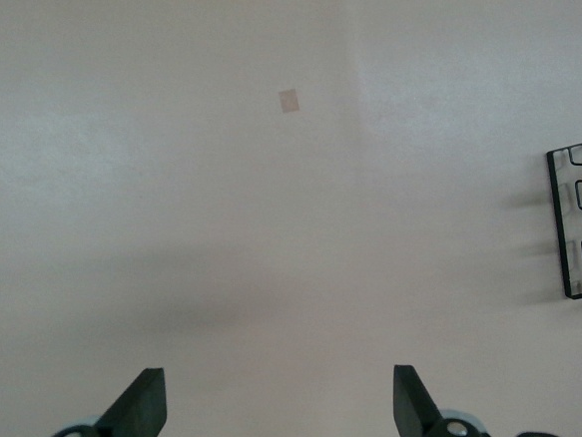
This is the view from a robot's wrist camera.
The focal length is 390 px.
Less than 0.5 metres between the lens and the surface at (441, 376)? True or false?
false

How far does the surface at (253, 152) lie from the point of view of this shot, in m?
It's roughly 0.556 metres from the lens.

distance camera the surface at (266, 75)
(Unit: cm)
Roughly 54.2 centimetres from the viewpoint.

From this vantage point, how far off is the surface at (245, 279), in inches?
Maybe 22.9 inches.

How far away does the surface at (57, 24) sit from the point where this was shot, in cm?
54.2 centimetres, roughly.

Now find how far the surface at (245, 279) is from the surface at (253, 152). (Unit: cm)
18.9 centimetres

